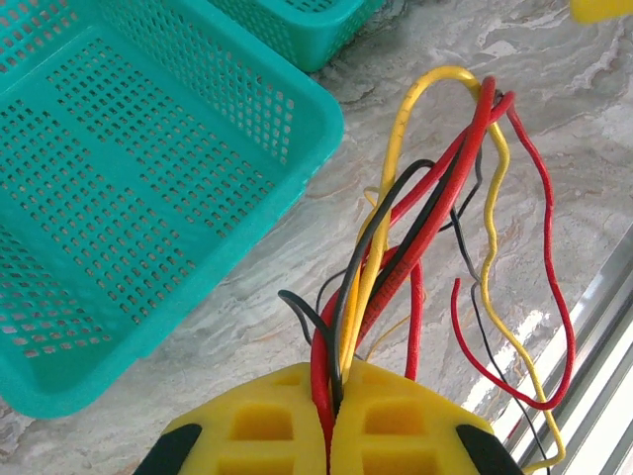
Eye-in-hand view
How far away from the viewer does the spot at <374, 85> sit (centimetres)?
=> 38.8 centimetres
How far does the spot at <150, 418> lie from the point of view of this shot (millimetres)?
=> 301 millimetres
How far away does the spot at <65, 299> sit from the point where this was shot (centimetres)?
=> 30.2 centimetres
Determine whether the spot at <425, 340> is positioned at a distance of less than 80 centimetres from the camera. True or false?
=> true
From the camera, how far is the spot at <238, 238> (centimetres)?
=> 23.4 centimetres
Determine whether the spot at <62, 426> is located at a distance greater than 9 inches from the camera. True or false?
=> true
